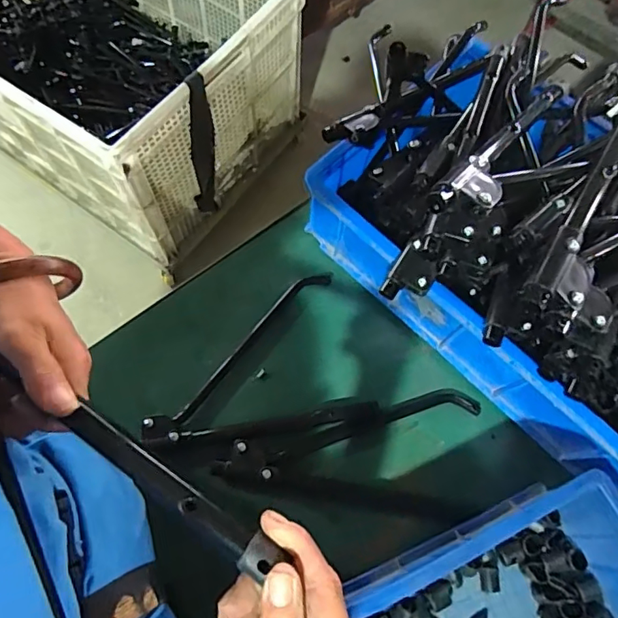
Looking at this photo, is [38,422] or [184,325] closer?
[38,422]

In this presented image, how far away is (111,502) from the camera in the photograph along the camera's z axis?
0.427 m

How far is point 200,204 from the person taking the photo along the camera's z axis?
1.321m

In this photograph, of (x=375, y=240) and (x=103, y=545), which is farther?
(x=375, y=240)

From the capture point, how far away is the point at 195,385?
0.679m

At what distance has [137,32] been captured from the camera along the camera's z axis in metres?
1.658

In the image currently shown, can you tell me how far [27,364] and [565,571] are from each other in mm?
598

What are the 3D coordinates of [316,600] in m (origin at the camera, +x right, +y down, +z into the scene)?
(0.003, 0.145, 0.279)

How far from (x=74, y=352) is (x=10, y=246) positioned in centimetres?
8.7

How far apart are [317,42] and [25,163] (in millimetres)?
1089

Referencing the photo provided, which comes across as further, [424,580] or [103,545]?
[424,580]

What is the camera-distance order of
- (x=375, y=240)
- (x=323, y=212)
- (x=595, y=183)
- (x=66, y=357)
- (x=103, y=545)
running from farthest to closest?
(x=323, y=212), (x=375, y=240), (x=595, y=183), (x=103, y=545), (x=66, y=357)

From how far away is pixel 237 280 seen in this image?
0.728 meters

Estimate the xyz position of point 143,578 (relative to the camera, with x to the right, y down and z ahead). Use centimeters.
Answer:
(-13.2, 20.9, 42.8)

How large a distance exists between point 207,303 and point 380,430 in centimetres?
28.3

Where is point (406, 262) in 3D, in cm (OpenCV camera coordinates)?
(10.5, -5.5, 57.3)

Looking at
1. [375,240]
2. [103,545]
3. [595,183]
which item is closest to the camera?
[103,545]

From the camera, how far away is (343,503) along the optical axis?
0.647 meters

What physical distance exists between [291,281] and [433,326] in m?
0.201

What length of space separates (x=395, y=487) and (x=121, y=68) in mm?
1529

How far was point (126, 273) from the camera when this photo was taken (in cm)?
160.4

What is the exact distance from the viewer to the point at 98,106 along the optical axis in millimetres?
1523

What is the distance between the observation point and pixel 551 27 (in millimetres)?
1917
